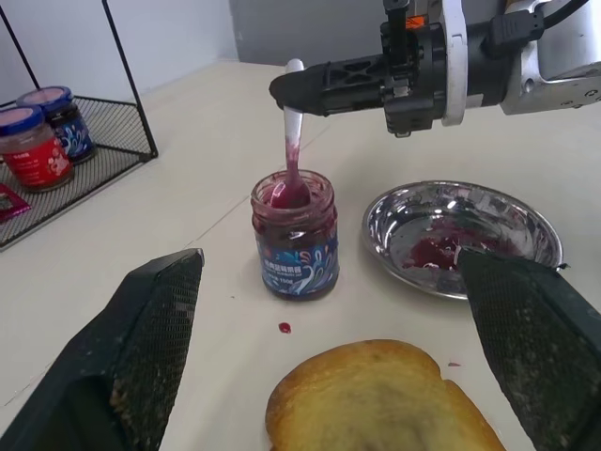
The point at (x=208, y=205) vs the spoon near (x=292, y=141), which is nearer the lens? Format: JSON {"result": "spoon near (x=292, y=141)"}
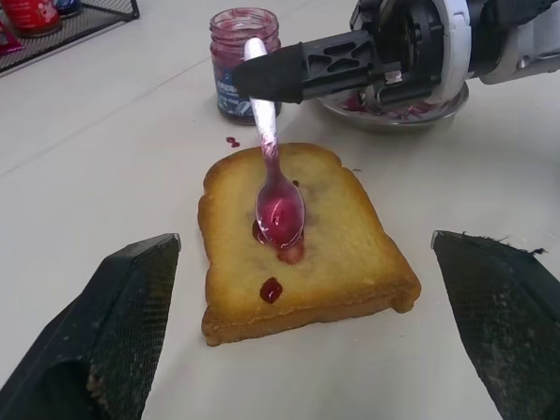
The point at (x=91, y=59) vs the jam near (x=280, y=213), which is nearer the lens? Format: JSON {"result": "jam near (x=280, y=213)"}
